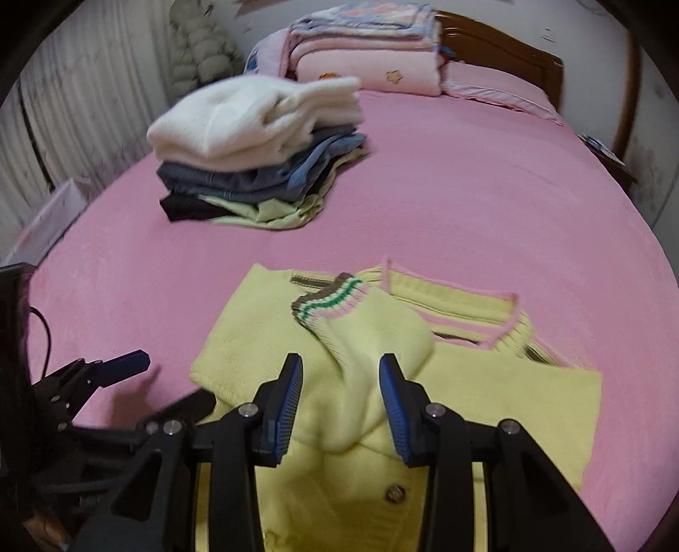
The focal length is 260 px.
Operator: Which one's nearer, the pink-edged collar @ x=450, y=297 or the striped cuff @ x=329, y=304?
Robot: the striped cuff
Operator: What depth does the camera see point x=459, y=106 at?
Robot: 701 mm
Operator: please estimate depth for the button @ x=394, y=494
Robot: 125 mm
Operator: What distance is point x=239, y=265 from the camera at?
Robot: 276 mm
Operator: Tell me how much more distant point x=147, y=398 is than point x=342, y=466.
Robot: 31 mm
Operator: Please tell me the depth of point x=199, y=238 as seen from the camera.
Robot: 317 mm
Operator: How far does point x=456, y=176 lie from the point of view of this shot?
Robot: 359 mm
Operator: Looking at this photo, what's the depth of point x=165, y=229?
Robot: 344 mm
